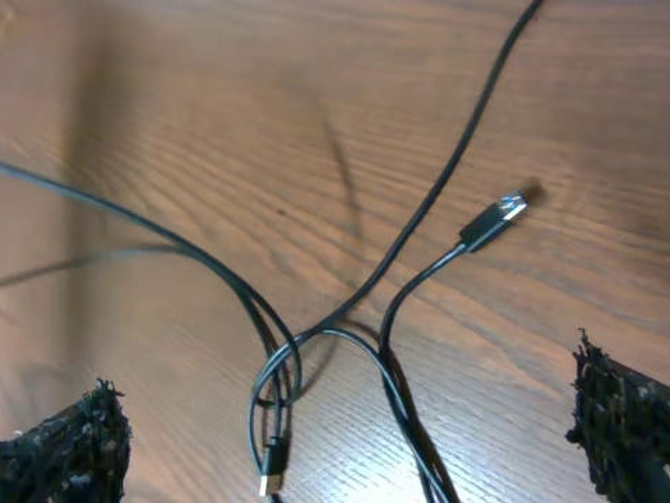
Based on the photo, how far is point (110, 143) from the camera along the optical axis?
490 millimetres

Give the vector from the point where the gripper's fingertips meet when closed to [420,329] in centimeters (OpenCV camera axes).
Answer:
(5.0, 1.1, 16.9)

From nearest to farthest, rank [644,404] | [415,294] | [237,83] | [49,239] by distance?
[644,404]
[415,294]
[237,83]
[49,239]

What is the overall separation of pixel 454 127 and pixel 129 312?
12.67 inches

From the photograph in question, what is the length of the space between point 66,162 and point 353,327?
441 mm

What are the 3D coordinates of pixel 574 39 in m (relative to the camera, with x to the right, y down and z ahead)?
(0.135, -0.119, 0.252)

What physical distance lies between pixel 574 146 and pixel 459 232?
0.075 metres

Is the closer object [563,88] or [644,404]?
[644,404]

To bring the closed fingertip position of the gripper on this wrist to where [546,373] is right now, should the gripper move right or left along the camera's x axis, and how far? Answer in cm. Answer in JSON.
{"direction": "right", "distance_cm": 10.6}

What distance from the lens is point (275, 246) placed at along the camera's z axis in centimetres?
33.6

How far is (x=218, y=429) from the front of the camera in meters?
0.329

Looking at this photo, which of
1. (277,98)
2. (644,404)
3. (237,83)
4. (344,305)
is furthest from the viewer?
(237,83)

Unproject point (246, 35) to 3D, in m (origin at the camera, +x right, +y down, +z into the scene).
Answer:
(-0.080, -0.195, 0.406)

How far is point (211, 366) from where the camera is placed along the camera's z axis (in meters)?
0.345

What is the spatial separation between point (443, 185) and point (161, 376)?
271mm

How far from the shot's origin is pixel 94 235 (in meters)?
0.470

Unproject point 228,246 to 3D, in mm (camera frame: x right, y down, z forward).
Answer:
(-85, -4, 362)

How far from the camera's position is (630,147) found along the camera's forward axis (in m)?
0.227

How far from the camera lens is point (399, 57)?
31.3 centimetres

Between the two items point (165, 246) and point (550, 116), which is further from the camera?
point (165, 246)

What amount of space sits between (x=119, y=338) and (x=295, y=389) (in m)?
0.203

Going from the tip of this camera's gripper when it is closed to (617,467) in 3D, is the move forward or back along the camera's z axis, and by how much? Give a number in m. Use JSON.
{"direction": "back", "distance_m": 0.021}

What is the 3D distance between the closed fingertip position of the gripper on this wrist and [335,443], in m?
0.201

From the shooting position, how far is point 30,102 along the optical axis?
2.068 ft

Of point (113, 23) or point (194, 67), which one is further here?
point (113, 23)

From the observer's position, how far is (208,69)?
1.399ft

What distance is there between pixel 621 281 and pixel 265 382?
224 millimetres
